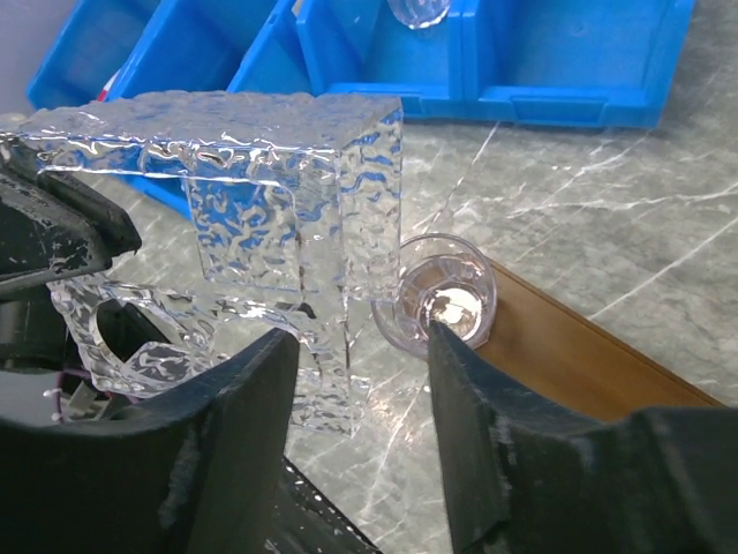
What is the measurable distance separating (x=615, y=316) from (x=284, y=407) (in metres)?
0.320

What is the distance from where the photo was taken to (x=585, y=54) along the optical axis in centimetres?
41.7

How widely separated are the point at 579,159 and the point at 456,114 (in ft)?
0.386

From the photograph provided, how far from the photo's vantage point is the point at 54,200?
12.3cm

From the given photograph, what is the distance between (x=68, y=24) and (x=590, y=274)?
638 millimetres

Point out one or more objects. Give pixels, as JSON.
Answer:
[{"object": "small clear plastic cup", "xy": [421, 13]}]

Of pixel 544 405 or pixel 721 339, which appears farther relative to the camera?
pixel 721 339

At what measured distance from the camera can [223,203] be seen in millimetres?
126

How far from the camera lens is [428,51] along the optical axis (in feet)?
1.565

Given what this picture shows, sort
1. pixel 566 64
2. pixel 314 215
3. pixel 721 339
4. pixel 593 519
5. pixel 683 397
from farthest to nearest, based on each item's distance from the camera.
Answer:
pixel 566 64 > pixel 721 339 > pixel 683 397 > pixel 314 215 > pixel 593 519

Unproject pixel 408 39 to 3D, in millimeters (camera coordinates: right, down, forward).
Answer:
(34, -254, 490)

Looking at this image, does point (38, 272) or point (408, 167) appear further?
point (408, 167)

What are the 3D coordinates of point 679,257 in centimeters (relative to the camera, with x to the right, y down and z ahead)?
(23.9, -1.3, 35.4)

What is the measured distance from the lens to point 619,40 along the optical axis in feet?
1.339

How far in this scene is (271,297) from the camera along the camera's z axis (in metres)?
0.140

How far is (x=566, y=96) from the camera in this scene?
14.11 inches

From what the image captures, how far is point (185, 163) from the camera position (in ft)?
0.390

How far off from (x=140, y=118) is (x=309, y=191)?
0.062 meters
